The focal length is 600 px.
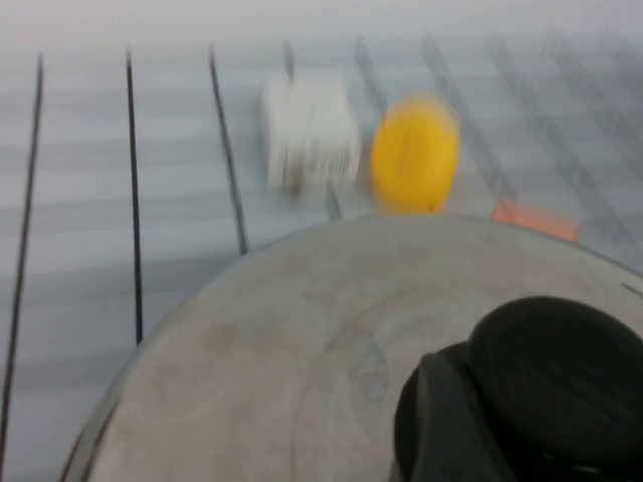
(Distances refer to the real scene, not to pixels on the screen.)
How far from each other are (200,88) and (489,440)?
1.042 ft

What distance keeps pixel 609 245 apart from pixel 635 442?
25.3 centimetres

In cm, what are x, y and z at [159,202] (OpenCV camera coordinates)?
(-7.6, -2.3, 29.3)

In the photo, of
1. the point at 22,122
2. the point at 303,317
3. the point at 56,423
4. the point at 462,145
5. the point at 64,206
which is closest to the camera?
the point at 303,317

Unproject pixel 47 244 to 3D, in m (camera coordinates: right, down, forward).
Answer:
(-0.119, -0.002, 0.269)

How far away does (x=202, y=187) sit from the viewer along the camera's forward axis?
0.998ft

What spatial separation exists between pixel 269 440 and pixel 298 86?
0.24m

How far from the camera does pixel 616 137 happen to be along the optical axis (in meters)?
0.39

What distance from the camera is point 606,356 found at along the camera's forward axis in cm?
10.1

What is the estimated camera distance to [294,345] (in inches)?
5.35

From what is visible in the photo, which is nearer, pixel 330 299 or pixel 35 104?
pixel 330 299

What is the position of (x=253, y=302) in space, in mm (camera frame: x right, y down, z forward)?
(-15, 13, 145)

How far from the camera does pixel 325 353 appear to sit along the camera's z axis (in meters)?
0.14

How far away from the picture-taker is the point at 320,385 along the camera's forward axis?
0.13 m

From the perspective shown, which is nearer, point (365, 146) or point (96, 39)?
point (365, 146)

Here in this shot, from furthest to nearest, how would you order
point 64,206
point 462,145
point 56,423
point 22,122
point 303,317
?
point 462,145 → point 22,122 → point 64,206 → point 56,423 → point 303,317

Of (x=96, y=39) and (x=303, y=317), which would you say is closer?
(x=303, y=317)

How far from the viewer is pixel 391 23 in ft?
1.39

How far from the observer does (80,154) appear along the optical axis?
1.016 feet

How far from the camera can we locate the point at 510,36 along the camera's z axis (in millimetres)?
454

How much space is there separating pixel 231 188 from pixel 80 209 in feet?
0.23

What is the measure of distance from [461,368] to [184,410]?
0.195 feet

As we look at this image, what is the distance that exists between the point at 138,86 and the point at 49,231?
4.65 inches
